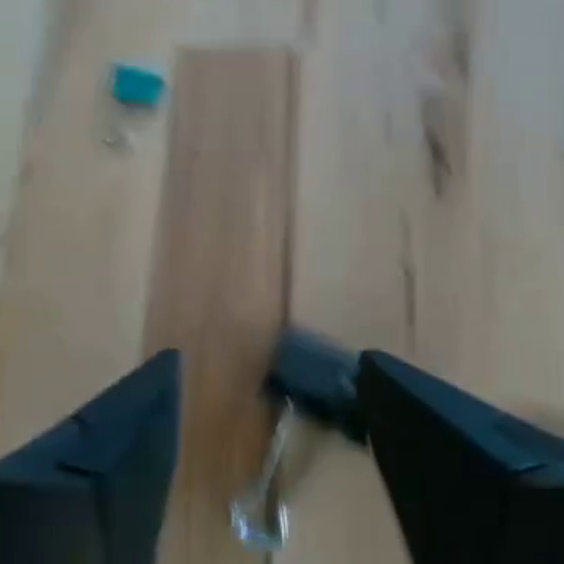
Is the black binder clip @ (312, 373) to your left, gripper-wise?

no

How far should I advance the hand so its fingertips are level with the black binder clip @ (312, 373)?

18 millimeters

